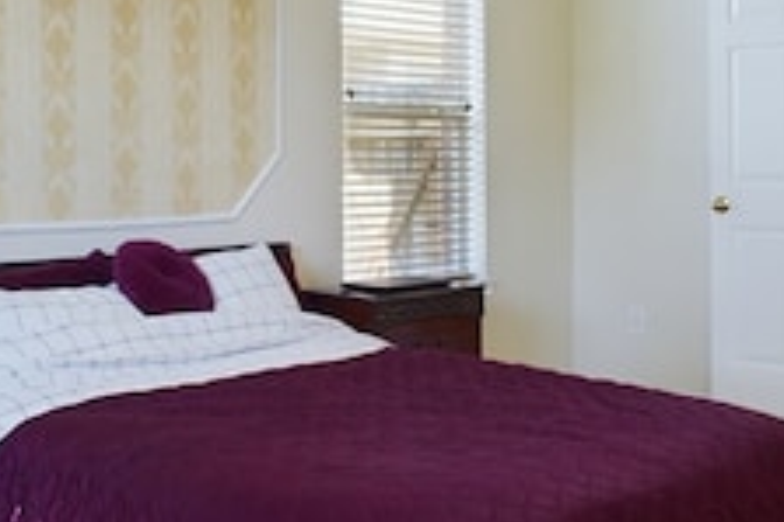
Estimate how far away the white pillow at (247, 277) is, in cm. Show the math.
Edges: (194, 257), (300, 311)
Actual size ≈ 40.9 cm
Size in pixels = √((300 − 194)² + (311 − 257)²) = 119 px
Focal length ≈ 1220 px
Depth = focal length × actual size / size in pixels = 1220 × 40.9 / 119 = 419.3 cm
